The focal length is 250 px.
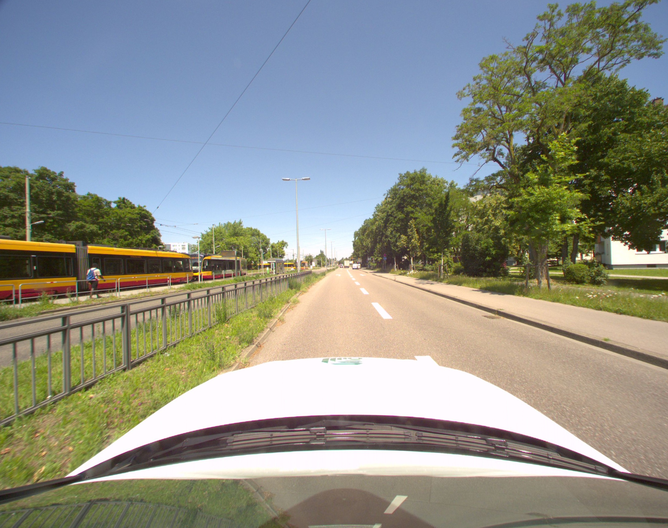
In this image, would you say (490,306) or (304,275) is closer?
(490,306)

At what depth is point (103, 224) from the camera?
158 feet

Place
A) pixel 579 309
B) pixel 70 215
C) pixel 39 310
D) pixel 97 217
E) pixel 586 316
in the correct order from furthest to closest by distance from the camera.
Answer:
pixel 97 217
pixel 70 215
pixel 39 310
pixel 579 309
pixel 586 316

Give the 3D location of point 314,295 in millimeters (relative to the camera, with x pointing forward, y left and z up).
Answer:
(12349, 1214, -1622)

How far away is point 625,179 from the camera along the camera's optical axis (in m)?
15.5

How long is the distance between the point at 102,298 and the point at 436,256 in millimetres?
34842

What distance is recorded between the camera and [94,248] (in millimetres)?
17705

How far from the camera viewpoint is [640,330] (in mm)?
4948

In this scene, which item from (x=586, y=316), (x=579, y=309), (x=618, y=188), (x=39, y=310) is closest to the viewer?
(x=586, y=316)

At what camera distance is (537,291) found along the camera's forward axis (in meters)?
9.76

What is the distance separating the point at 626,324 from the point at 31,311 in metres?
17.7

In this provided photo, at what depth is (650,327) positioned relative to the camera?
16.8 ft

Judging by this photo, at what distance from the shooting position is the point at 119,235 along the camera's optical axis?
42.6 meters

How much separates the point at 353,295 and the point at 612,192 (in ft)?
69.2

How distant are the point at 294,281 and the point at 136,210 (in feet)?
183

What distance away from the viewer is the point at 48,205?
3301cm

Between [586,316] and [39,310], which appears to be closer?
[586,316]

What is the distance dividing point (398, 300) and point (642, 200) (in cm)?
1260

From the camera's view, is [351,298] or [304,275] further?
[304,275]

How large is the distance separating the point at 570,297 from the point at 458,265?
1909 cm

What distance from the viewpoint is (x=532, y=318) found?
20.7ft

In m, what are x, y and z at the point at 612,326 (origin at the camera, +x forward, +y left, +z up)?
(5.27, -5.77, -1.32)

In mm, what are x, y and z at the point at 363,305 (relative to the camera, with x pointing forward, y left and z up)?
(9266, -930, -1579)
